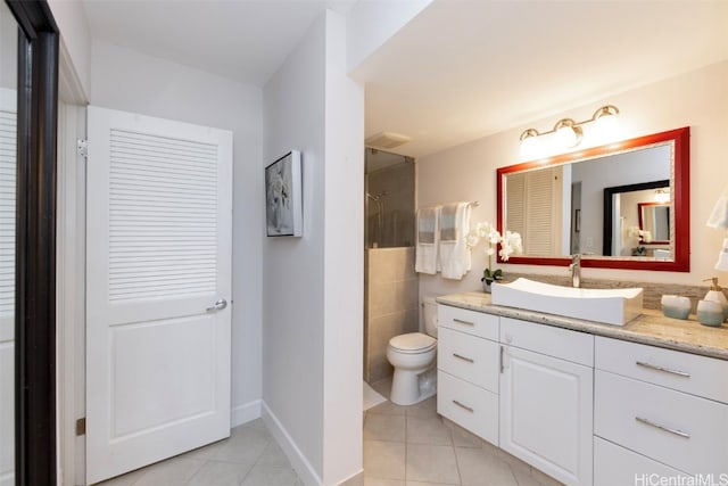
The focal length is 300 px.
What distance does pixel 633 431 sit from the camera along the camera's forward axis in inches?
48.6

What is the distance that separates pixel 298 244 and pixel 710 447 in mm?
1840

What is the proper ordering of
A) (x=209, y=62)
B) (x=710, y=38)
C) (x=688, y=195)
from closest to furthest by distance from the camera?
(x=710, y=38) → (x=688, y=195) → (x=209, y=62)

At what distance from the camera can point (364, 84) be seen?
1582 millimetres

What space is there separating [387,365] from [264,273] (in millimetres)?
1459

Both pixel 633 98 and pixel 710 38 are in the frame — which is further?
pixel 633 98

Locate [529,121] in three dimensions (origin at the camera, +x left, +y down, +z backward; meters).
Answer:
(-1.16, -0.86, -2.11)

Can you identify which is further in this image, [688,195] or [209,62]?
[209,62]

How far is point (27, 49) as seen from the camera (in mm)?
1000

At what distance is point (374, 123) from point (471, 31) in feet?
3.42

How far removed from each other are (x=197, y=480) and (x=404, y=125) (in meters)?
2.49

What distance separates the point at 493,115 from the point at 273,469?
254cm

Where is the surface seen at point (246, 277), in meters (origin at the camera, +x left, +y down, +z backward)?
(0.82, 0.24, -2.08)

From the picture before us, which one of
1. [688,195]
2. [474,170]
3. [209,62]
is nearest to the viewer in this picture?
[688,195]

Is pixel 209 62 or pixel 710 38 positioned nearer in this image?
pixel 710 38

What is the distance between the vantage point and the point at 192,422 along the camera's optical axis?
178cm

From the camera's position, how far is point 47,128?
107cm

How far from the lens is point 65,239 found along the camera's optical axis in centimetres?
147

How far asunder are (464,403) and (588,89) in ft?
6.47

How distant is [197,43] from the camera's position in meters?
1.64

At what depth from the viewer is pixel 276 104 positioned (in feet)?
6.29

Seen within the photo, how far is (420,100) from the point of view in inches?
70.9

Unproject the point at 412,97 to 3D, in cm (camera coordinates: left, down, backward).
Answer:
(-28, -85, -176)
